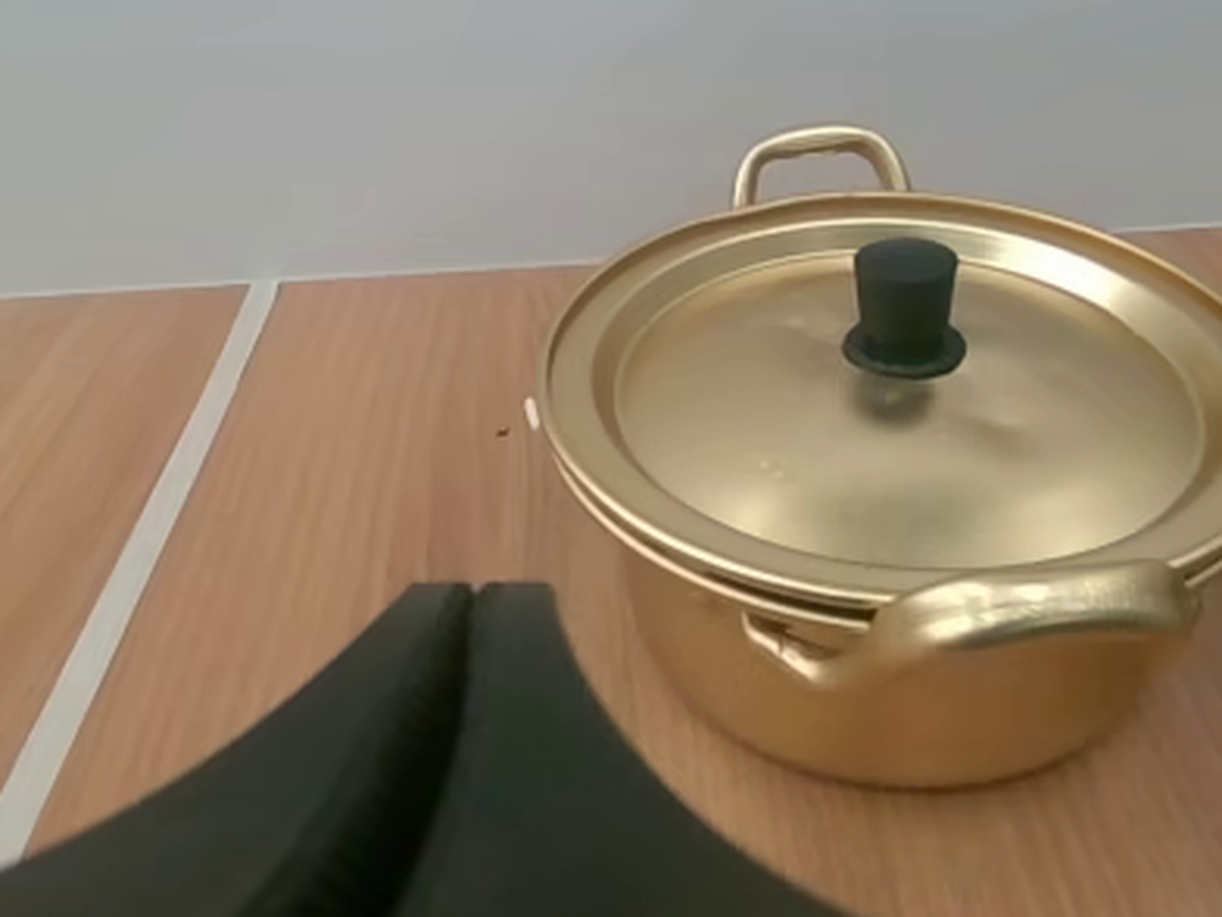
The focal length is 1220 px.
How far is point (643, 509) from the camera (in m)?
0.245
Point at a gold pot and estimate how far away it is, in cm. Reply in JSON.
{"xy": [930, 456], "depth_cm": 25.2}
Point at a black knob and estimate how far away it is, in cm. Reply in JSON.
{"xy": [902, 335], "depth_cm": 27.1}
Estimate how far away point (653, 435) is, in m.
0.273
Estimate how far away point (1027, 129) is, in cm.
47.1
